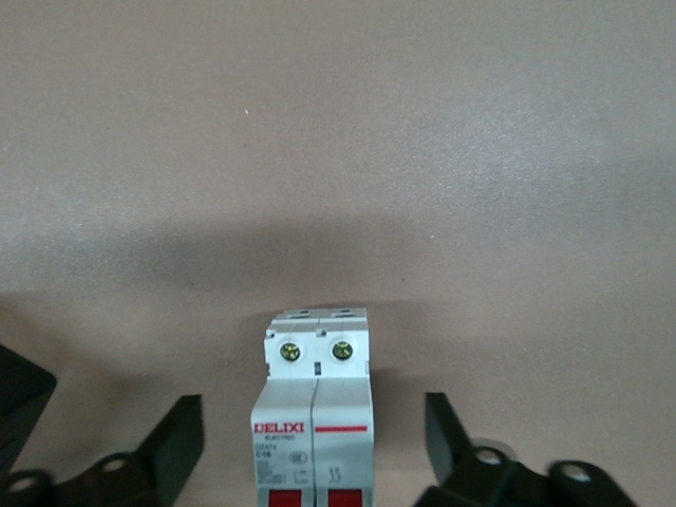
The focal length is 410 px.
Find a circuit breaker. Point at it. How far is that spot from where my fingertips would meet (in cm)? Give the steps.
Where the fingertips would meet: pixel (313, 404), depth ≈ 16.4 cm
Circuit breaker: pixel (315, 423), depth ≈ 12.6 cm
Ahead = object depth − fingertip depth = 12.6 − 16.4 = -3.8 cm
Right of the fingertips ≈ 0.3 cm
Down from the fingertips ≈ -0.8 cm
Straight-line distance = √(ahead² + right² + down²) = √((-3.8)² + 0.3² + (-0.8)²) = 3.9 cm
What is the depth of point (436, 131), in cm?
17.7
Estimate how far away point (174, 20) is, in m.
0.176
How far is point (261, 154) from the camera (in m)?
0.181
